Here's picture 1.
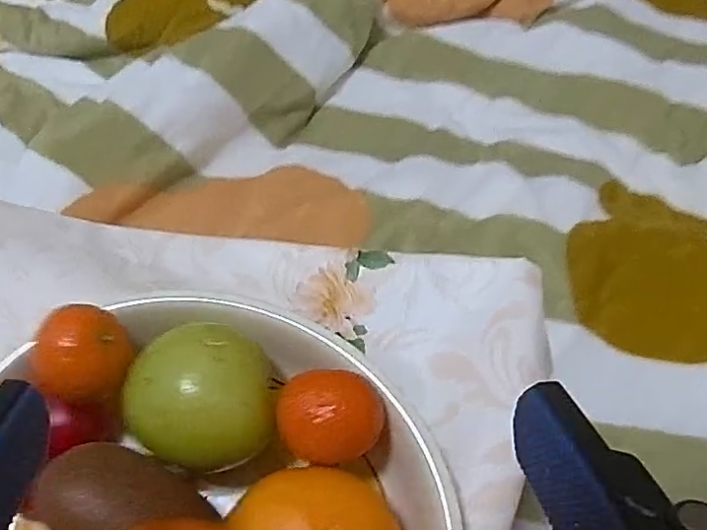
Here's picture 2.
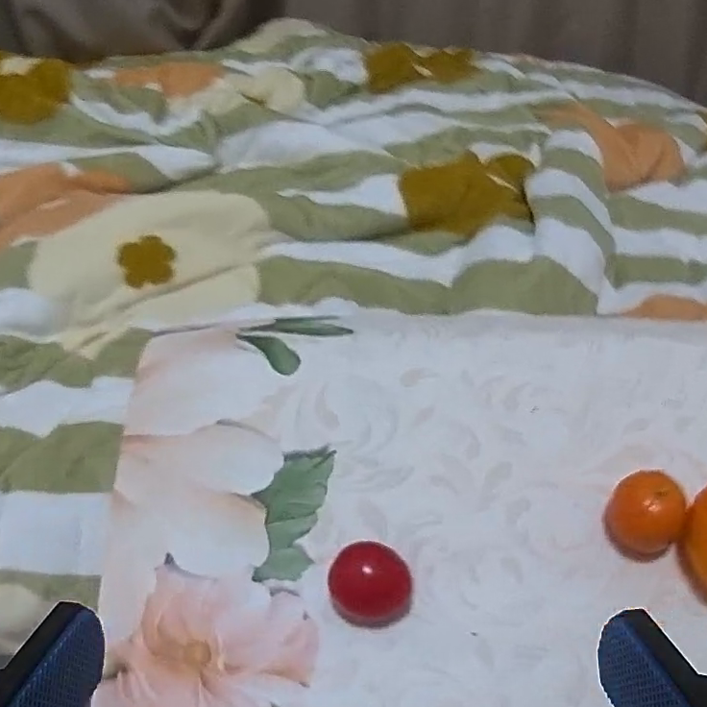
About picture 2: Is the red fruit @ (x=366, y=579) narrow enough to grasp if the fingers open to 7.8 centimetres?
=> yes
